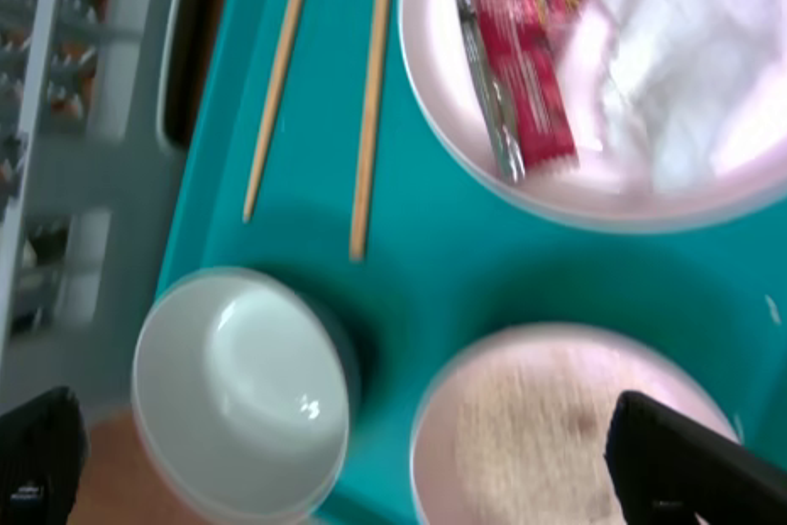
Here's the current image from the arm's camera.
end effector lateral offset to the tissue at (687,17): 13.4cm to the right.
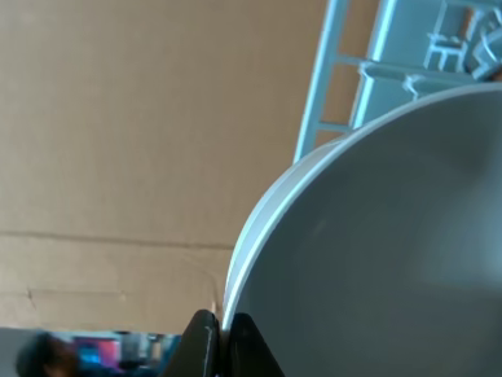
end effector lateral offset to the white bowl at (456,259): 7.8cm to the right.
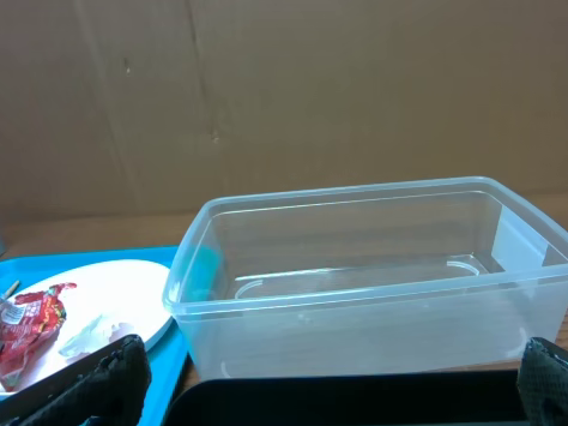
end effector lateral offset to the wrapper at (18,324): 29.2cm to the left.
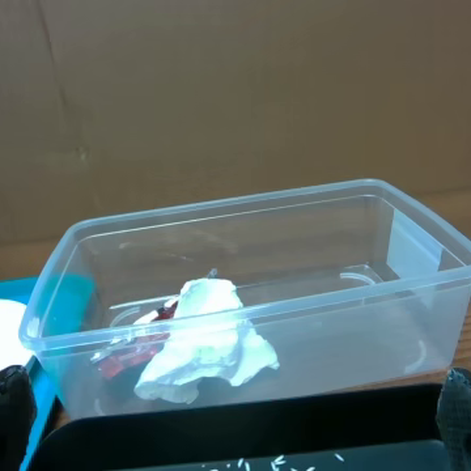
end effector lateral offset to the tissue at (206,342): 2.0cm to the left.
